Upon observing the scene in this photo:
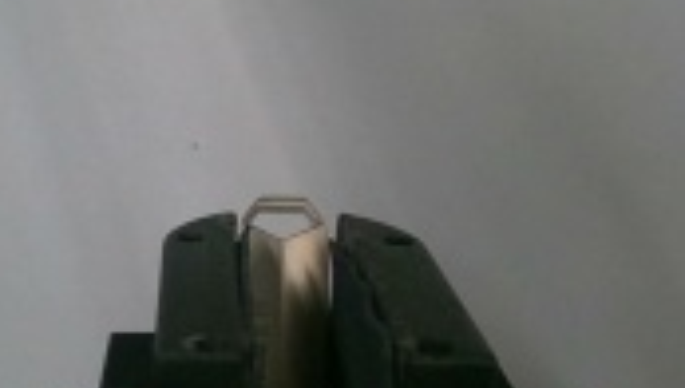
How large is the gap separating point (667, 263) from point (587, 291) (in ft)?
0.05

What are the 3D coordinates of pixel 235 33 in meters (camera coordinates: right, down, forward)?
(-0.023, -0.034, 0.183)

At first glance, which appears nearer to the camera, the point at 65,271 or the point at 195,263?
the point at 195,263

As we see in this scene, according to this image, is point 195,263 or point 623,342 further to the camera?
point 623,342

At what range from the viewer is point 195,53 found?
0.18m

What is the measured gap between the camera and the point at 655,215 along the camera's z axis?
0.17m

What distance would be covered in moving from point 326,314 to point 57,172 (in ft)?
0.32

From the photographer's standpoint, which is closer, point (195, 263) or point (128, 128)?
point (195, 263)

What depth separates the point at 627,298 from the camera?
0.17m

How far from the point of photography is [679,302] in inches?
6.55

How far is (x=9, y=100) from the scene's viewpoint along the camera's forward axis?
17.5 centimetres

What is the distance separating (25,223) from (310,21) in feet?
0.24

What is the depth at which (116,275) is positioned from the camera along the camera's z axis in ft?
0.54

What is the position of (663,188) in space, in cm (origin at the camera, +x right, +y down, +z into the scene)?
(5.9, -0.1, 17.4)

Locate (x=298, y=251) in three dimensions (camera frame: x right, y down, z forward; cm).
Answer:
(-0.5, 0.6, 9.3)

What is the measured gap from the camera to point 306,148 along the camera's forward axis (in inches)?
6.86

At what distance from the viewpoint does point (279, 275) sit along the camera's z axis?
93 mm

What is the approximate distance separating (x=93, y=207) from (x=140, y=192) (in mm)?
10

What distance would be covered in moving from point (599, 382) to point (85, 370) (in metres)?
0.09

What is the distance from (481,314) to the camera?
16.4cm

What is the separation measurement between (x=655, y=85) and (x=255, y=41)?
80mm
